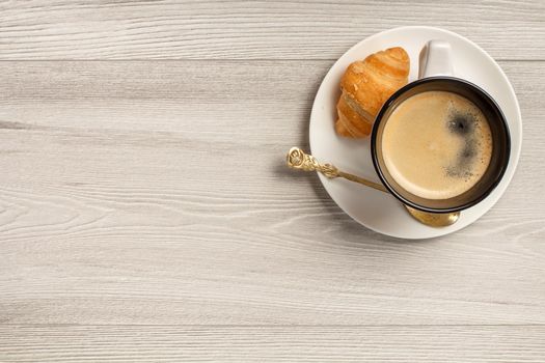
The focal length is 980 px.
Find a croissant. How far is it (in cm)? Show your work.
Location: (370, 89)
Edges: (338, 134), (400, 47)
Size in pixels = sqrt((400 - 338)^2 + (134 - 47)^2) = 107 px
Actual size ≈ 7.2 cm
Distance = focal length * actual size / size in pixels = 980 * 7.2 / 107 = 65.9 cm
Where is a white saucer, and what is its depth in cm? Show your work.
Location: (359, 150)
Edges: (341, 206), (478, 47)
Size in pixels = sqrt((478 - 341)^2 + (206 - 47)^2) = 210 px
Actual size ≈ 14.8 cm
Distance = focal length * actual size / size in pixels = 980 * 14.8 / 210 = 69.1 cm
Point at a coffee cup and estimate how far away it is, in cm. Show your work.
Location: (439, 138)
Edges: (435, 40), (443, 211)
Size in pixels = sqrt((443 - 435)^2 + (211 - 40)^2) = 171 px
Actual size ≈ 11.3 cm
Distance = focal length * actual size / size in pixels = 980 * 11.3 / 171 = 64.8 cm
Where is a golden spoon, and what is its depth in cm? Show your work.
Location: (334, 172)
Edges: (289, 154), (455, 222)
Size in pixels = sqrt((455 - 289)^2 + (222 - 154)^2) = 179 px
Actual size ≈ 12.6 cm
Distance = focal length * actual size / size in pixels = 980 * 12.6 / 179 = 69.0 cm
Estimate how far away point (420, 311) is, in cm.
72.1
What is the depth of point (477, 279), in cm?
71.8
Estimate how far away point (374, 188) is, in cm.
68.1
